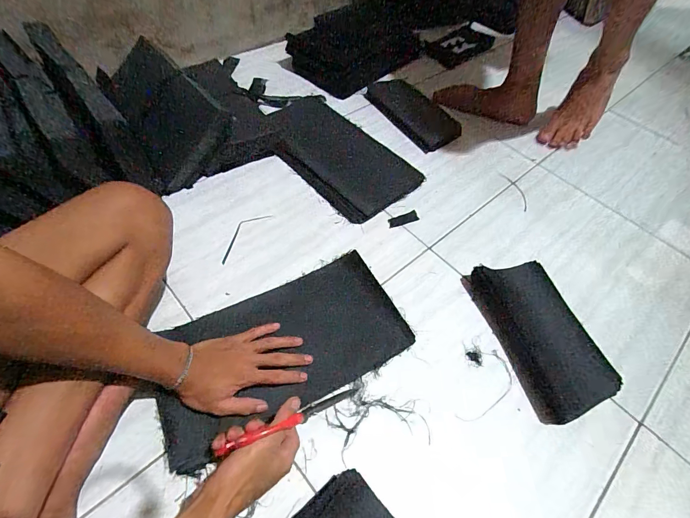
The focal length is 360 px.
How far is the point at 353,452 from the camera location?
1.489 feet

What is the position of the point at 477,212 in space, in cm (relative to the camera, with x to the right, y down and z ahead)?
(26.2, -9.3, 71.1)

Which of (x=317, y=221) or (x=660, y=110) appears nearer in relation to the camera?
(x=317, y=221)

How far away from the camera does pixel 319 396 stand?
489 mm

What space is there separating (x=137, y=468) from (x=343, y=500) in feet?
0.816

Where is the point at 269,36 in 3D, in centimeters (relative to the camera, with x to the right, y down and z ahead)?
(-20.0, -59.2, 95.4)

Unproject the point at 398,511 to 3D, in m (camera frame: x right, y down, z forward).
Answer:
(0.062, 0.295, 0.420)

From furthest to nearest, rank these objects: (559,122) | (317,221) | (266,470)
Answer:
(559,122) → (317,221) → (266,470)

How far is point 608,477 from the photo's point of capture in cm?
45.8

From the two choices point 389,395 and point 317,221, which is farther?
point 317,221

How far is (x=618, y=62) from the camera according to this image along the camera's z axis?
75.3cm

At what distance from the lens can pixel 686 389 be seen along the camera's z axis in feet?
1.731

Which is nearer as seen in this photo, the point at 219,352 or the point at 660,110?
the point at 219,352

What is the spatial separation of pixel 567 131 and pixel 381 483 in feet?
2.782

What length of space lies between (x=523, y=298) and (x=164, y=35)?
926 mm

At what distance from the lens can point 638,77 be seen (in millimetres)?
1044

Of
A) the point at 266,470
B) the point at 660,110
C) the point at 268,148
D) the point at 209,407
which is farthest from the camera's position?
the point at 660,110

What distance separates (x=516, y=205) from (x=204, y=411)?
2.186ft

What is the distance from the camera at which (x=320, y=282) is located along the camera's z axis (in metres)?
0.572

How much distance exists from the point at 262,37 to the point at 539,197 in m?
0.810

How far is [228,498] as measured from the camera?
1.047 ft

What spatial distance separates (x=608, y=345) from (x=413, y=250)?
1.126 feet

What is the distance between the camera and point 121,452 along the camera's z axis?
0.435 metres
